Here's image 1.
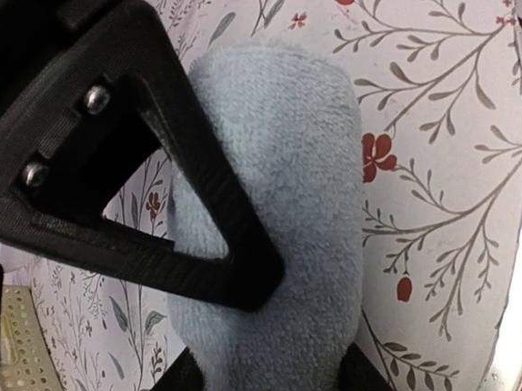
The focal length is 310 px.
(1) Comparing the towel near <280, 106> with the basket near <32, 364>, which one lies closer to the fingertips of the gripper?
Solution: towel
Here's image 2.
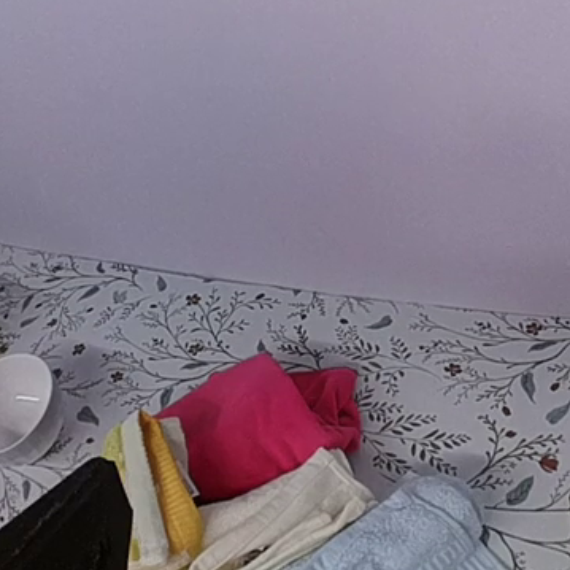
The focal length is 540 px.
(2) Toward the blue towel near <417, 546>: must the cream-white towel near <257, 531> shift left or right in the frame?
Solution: right
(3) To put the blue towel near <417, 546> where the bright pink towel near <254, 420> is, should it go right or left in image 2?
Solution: left
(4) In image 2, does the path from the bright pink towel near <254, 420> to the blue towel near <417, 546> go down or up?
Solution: down
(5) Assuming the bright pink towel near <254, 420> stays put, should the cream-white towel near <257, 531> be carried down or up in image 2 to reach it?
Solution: up
